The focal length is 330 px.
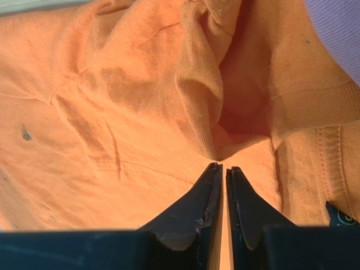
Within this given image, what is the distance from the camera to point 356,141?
147 mm

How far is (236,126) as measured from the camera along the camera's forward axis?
0.16 metres

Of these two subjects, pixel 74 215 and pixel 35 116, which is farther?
pixel 74 215

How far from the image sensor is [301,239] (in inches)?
1.28

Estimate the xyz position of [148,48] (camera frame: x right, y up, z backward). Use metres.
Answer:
(-0.015, 0.043, -0.169)

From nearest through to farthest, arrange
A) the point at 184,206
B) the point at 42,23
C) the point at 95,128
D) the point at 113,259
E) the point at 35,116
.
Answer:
the point at 113,259, the point at 184,206, the point at 42,23, the point at 95,128, the point at 35,116

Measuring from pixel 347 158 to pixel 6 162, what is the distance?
373mm

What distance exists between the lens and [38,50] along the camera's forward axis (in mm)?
238

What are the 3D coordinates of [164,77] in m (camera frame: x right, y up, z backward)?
(-0.007, 0.029, -0.172)

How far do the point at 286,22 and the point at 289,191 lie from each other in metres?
0.10

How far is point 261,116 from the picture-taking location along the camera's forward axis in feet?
0.51

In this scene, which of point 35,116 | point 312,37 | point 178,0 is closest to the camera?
point 312,37

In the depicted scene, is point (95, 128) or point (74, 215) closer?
point (95, 128)

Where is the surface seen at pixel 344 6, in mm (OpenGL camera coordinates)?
(34, 27, -64)

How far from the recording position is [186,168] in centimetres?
22.7

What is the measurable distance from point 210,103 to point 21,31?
0.549ft

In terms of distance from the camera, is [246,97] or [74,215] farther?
[74,215]

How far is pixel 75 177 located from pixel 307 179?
22.8 centimetres

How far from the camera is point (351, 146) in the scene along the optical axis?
14.9 centimetres

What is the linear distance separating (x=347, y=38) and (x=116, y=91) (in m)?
0.14

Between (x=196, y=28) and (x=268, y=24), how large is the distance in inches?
1.27

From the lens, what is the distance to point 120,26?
163 mm

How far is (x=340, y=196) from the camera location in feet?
0.53
